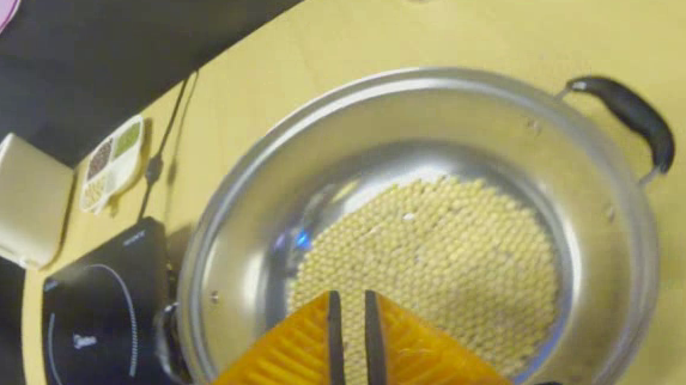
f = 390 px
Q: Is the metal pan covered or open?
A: The metal pan is open, with no lid on it.
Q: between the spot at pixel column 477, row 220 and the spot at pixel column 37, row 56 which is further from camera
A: spot at pixel column 37, row 56
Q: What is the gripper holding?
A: The gripper doesn't appear to be holding anything.
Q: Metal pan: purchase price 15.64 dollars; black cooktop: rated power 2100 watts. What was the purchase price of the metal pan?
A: 15.64 dollars
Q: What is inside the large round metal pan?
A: Small yellow beans
